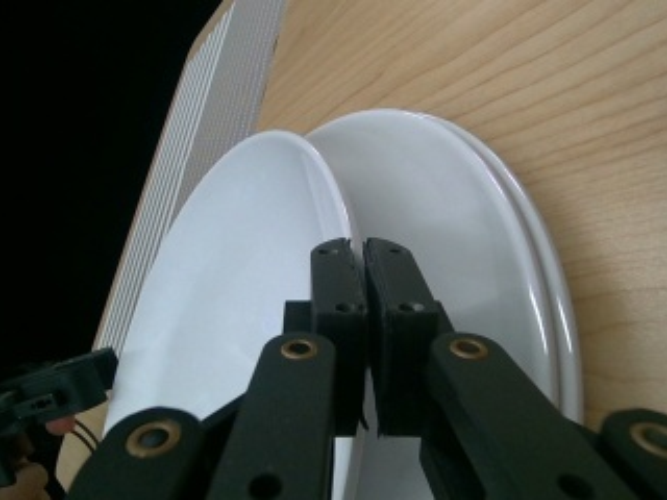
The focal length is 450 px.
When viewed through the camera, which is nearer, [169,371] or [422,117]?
[422,117]

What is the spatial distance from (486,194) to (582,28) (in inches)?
2.22

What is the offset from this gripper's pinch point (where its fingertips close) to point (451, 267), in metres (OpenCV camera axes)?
(0.026, -0.002, 0.011)

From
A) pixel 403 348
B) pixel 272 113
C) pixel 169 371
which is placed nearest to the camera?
pixel 403 348

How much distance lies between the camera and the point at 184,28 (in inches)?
49.43

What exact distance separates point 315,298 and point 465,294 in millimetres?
49

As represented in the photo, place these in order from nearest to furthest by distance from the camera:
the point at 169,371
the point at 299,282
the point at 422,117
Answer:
1. the point at 422,117
2. the point at 299,282
3. the point at 169,371

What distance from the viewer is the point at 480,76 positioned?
15.7cm

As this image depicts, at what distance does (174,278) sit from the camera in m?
0.238

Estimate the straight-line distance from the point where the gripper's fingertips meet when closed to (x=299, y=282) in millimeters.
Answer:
73

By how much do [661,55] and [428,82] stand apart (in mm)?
83

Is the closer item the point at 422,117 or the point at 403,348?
the point at 403,348

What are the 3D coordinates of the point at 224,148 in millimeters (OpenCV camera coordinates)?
(-89, -82, 365)

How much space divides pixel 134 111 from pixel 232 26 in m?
0.841

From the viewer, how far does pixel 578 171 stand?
0.387ft

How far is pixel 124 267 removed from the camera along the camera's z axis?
20.92 inches

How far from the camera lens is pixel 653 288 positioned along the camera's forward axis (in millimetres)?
96

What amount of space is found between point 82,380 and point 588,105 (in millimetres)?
251

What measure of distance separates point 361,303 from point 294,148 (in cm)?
10.2

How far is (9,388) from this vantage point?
26.2 centimetres

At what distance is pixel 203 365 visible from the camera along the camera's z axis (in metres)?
0.219

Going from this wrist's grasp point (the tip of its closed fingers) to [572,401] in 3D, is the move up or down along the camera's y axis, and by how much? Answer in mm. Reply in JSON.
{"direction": "down", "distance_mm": 24}

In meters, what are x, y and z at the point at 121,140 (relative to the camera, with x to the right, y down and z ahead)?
(-0.568, -0.293, 1.194)

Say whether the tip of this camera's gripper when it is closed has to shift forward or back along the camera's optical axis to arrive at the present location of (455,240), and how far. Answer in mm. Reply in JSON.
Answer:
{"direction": "forward", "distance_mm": 18}

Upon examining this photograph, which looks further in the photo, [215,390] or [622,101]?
[215,390]

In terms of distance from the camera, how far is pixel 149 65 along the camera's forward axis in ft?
3.981

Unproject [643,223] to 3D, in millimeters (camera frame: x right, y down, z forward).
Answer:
(68, -6, 102)
